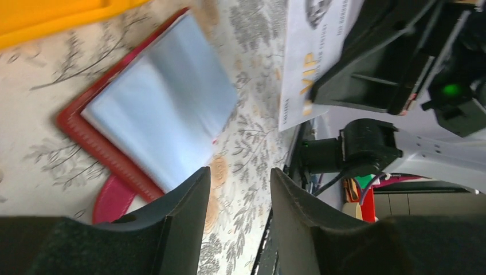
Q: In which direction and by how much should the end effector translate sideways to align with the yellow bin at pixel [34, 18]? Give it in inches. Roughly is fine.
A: 3 in left.
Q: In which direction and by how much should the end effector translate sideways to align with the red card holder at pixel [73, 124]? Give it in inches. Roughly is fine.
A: 3 in left.
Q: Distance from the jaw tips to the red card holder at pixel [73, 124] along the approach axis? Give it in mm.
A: 5 mm.
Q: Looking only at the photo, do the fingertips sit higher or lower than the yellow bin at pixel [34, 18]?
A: Lower.
